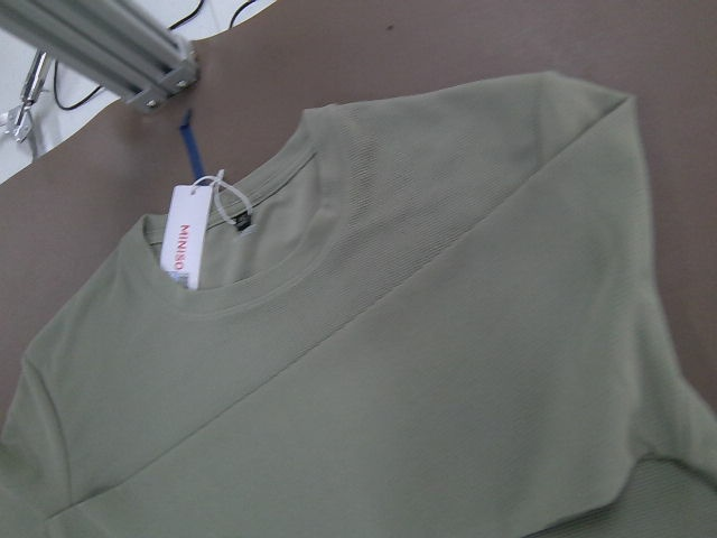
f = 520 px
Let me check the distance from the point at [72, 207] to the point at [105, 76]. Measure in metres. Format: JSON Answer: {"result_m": 0.135}
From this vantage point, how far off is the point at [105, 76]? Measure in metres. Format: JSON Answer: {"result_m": 0.401}
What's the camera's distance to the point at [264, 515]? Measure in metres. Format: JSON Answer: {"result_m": 0.357}
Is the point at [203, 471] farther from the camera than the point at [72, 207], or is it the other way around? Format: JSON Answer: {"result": "point at [72, 207]"}
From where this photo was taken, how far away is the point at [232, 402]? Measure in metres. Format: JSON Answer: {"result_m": 0.382}
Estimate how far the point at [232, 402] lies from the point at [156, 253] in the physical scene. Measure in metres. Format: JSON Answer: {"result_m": 0.143}
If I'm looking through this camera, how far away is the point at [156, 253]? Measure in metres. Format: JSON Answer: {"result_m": 0.430}
